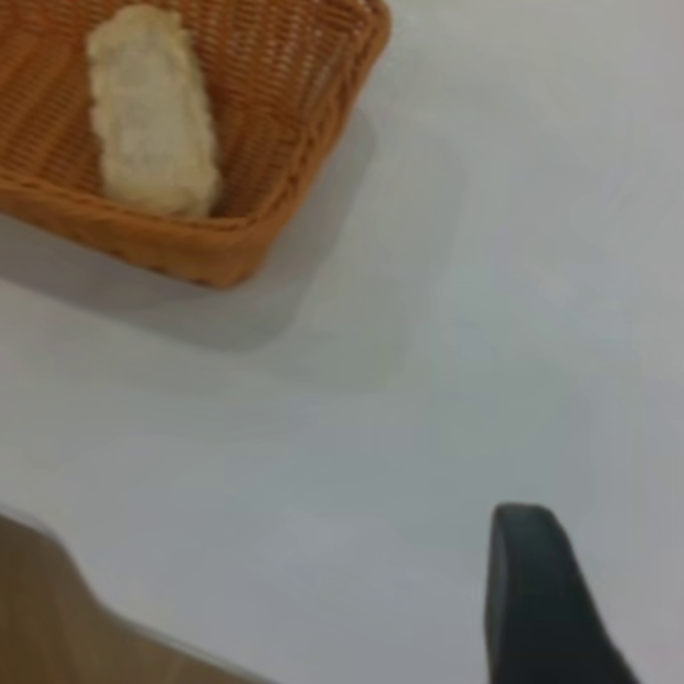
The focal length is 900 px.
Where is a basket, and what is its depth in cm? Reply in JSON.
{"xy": [289, 173], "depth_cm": 41.6}
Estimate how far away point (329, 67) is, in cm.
51.4
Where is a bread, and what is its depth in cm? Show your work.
Position in the image: (152, 110)
Endpoints: (91, 125), (208, 103)
Apparent size = √((208 − 91)² + (125 − 103)²) = 119 px
Actual size ≈ 6.3 cm
Depth = focal length × actual size / apparent size = 900 × 6.3 / 119 = 47.6 cm
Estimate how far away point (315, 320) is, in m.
0.486
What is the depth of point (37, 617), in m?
1.234
